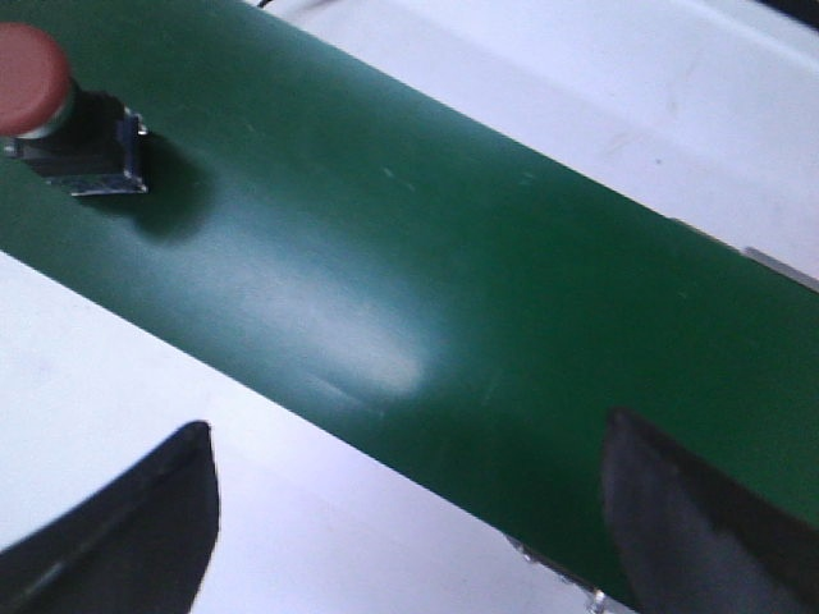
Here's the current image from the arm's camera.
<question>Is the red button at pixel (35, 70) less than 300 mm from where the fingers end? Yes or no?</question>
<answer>Yes.</answer>
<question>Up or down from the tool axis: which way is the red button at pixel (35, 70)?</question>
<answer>Up.</answer>
